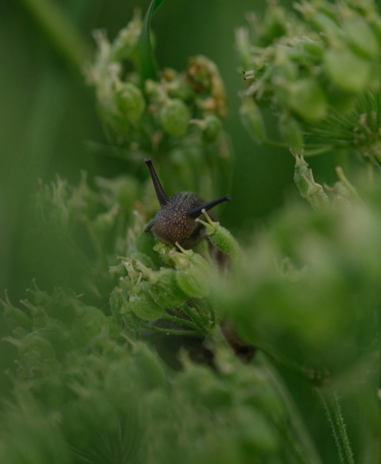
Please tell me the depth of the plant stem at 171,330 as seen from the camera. 0.125 m
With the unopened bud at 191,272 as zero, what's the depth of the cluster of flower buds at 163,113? 0.033 m
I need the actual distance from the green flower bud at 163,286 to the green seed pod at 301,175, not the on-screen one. 0.029 m
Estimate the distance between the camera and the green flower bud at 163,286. 0.121 m
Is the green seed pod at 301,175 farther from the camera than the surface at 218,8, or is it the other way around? the surface at 218,8
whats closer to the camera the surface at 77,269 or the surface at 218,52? the surface at 77,269
